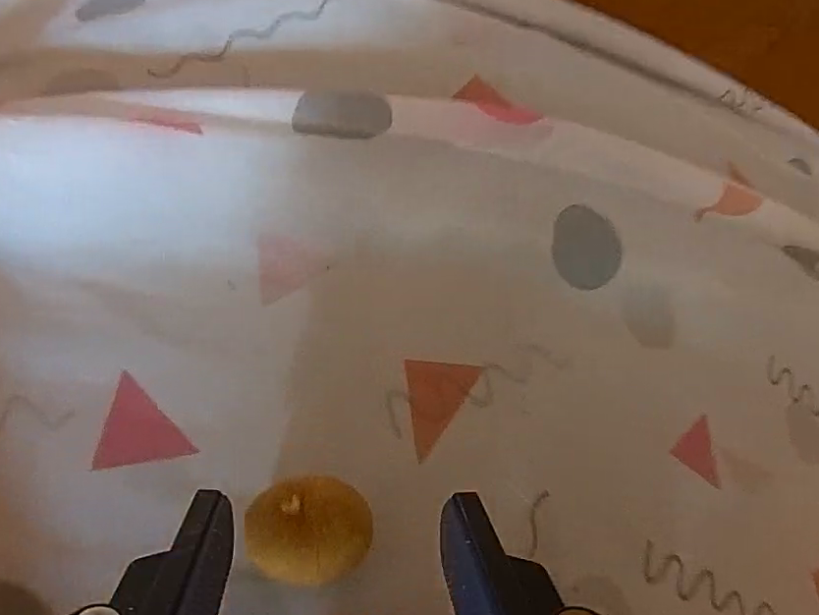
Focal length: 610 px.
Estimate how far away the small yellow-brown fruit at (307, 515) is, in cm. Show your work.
Actual span ≈ 2.5 cm
Edges: (307, 475), (307, 586)
Apparent span = 586 - 475 = 111 px
Distance from the camera = focal length × actual span / apparent span = 610 × 2.5 / 111 = 13.7 cm
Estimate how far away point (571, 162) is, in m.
0.193
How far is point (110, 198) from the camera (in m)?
0.158
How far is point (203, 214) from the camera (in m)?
0.167
